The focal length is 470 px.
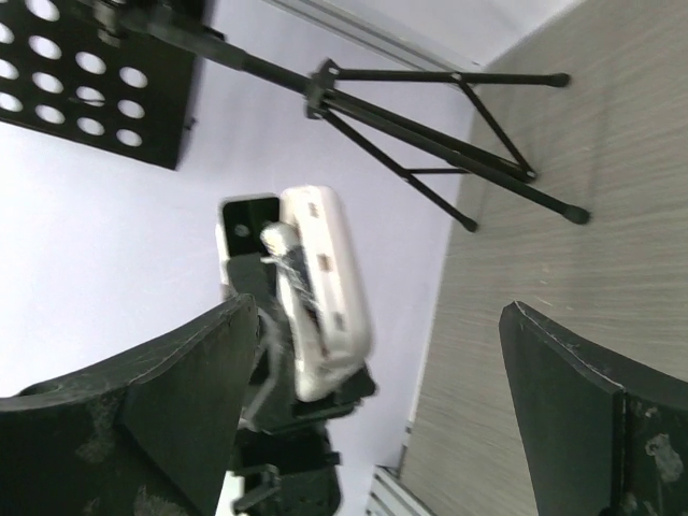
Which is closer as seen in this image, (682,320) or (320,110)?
(682,320)

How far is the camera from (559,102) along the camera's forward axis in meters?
0.582

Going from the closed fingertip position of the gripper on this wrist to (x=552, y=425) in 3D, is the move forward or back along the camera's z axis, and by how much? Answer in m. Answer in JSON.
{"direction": "back", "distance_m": 0.049}

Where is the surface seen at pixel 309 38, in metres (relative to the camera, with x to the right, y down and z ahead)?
(-0.058, -0.375, 0.800)

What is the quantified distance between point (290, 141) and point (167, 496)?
728mm

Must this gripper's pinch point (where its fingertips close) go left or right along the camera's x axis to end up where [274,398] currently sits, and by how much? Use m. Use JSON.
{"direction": "left", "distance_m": 0.042}

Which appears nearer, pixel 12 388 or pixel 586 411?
pixel 586 411

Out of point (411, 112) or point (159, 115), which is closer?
point (159, 115)

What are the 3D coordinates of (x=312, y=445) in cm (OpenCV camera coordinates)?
(-2.3, 13.9, 34.7)

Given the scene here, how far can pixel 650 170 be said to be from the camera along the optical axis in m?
0.421

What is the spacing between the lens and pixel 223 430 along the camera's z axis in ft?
0.402

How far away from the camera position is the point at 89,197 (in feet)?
2.248

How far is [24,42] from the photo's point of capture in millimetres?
515

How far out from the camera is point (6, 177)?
25.83 inches

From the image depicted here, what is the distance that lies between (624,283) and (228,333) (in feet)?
1.367

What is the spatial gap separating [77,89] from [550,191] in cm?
56.6

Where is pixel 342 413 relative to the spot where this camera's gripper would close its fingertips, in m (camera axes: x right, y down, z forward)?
(-0.012, 0.067, 0.104)

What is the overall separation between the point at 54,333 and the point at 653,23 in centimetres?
82.9

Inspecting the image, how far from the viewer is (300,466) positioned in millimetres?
336

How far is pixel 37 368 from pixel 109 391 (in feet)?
2.290

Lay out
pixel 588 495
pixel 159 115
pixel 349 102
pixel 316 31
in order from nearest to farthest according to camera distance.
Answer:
pixel 588 495 → pixel 349 102 → pixel 159 115 → pixel 316 31

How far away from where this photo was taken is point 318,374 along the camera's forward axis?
0.469 ft

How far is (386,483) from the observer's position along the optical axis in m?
0.744

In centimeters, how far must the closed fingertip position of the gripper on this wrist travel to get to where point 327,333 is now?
3.1

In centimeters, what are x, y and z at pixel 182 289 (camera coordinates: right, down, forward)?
(-23.9, 4.7, 71.8)

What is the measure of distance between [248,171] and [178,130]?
17.0 centimetres

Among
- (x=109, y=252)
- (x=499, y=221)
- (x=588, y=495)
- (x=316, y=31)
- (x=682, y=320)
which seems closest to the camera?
(x=588, y=495)
